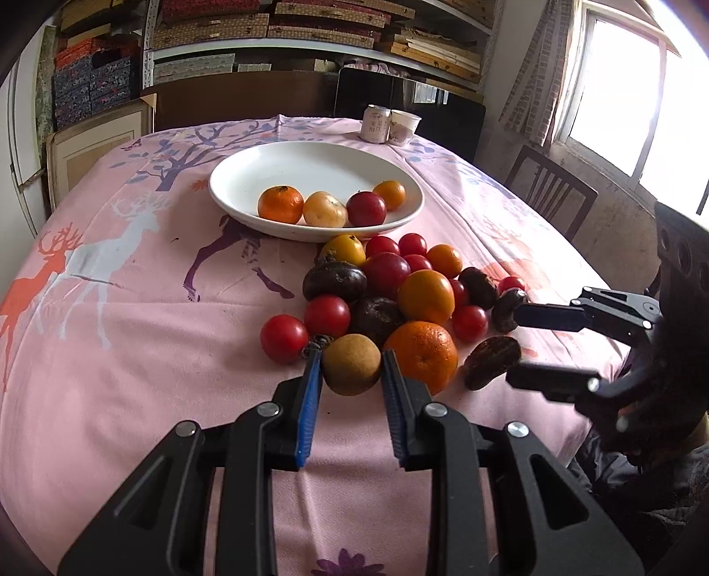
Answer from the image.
Looking through the camera, the white bowl is about 31.7 centimeters away.
Looking through the camera, the small tan fruit is about 11.0 centimeters away.
In reality, the small tan fruit is 2.5 centimeters wide.
Going straight from the small tan fruit at (351, 364) to the white bowl at (248, 177) covers 30.5 centimeters.
